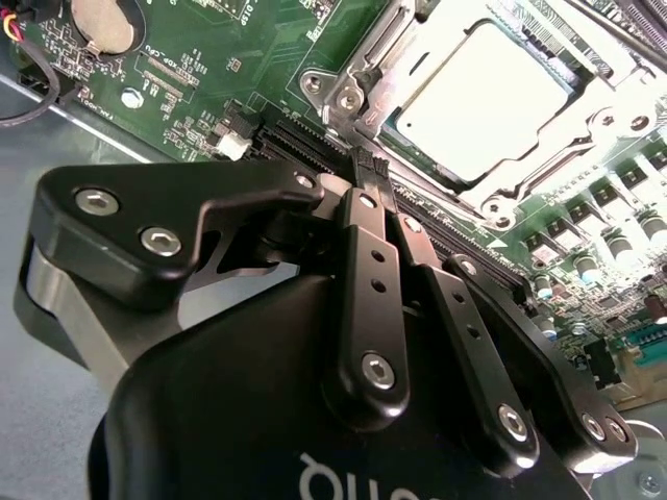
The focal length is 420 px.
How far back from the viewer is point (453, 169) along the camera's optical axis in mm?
150

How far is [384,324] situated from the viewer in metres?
0.079

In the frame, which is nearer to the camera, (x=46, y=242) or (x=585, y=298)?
(x=46, y=242)

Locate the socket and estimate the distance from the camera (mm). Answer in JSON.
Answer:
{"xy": [344, 88], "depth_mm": 138}

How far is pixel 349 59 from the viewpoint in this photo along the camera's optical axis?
0.445 ft

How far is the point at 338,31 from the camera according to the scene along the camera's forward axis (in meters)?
0.131

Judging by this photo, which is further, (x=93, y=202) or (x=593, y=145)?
(x=593, y=145)

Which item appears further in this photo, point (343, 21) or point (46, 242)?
point (343, 21)

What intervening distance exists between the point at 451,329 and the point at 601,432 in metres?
0.040

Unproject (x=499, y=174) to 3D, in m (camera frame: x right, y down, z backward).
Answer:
(0.061, -0.027, -0.150)

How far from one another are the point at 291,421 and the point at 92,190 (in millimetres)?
55

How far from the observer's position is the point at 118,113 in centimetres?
16.2

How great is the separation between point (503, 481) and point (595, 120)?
11.7 centimetres

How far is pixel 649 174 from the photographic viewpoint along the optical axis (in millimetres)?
147

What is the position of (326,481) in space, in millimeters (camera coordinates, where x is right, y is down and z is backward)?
(-1, 32, -57)

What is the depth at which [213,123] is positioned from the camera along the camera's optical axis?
0.159 m

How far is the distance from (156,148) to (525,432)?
6.41 inches

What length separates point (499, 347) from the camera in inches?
4.32
